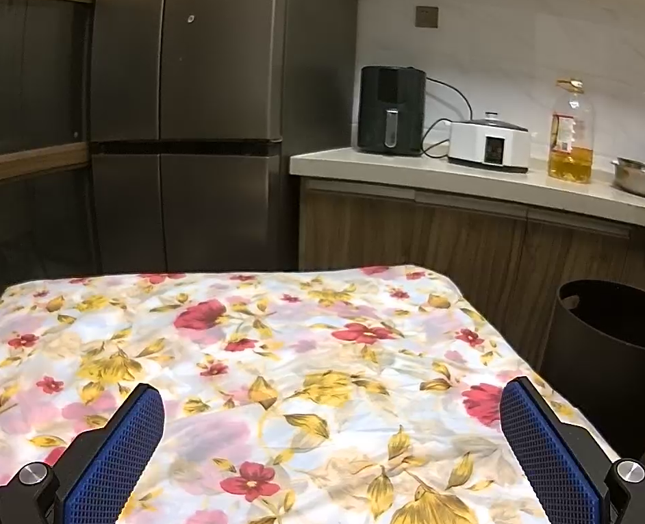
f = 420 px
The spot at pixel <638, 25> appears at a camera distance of 104.7cm.
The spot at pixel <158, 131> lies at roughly 109.5cm from the camera.
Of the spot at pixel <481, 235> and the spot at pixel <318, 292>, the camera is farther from the spot at pixel <481, 235>.
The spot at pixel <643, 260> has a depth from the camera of 85.2cm.
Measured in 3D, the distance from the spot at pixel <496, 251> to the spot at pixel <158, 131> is 98.5cm.
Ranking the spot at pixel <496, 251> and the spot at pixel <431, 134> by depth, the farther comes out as the spot at pixel <431, 134>.
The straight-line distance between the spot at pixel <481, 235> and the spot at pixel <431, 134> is 55.6cm.
